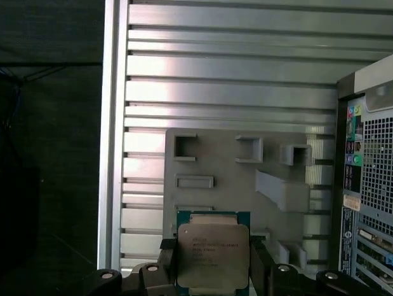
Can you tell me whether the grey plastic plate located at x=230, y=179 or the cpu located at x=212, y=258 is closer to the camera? cpu
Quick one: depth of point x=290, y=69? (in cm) 39
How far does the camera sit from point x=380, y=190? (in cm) 30
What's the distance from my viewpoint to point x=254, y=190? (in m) 0.39
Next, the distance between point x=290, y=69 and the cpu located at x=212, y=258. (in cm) 34
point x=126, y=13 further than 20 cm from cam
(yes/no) Yes.
